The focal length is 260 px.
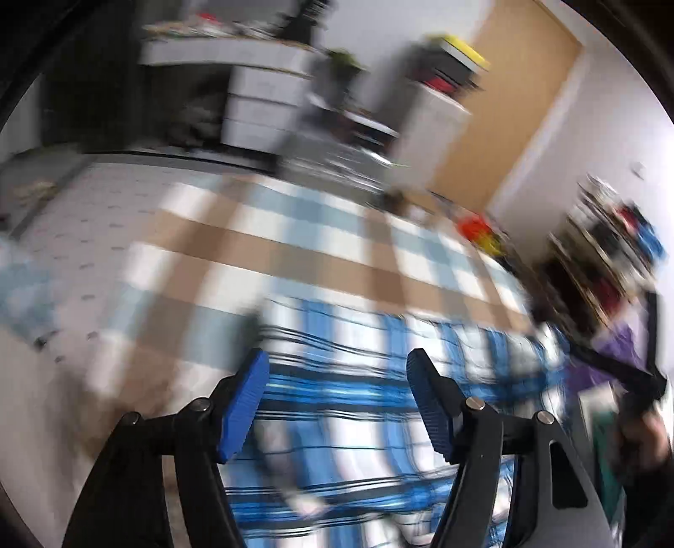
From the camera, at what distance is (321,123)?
1.024 m

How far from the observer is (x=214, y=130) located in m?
1.144

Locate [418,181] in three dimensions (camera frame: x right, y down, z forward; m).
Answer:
(0.445, -0.603, 1.309)

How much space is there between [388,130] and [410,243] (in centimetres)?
80.9

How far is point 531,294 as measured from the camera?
125.6cm

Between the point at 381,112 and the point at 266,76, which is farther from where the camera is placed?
the point at 381,112

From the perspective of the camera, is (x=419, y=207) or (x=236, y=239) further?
(x=419, y=207)

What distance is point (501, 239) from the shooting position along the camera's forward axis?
5.185 feet

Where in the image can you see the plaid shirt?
[379, 401]

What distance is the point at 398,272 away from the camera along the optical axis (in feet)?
1.224

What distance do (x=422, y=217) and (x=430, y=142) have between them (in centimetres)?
40.4

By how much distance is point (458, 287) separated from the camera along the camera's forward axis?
40.7cm

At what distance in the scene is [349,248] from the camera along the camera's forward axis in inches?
14.47

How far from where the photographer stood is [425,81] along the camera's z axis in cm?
96.6

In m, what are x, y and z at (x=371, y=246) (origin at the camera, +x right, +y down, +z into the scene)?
(0.051, -0.067, 0.388)

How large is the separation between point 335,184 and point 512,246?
139.0cm

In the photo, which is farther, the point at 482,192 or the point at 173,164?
the point at 482,192

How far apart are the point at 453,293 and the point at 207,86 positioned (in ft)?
5.226
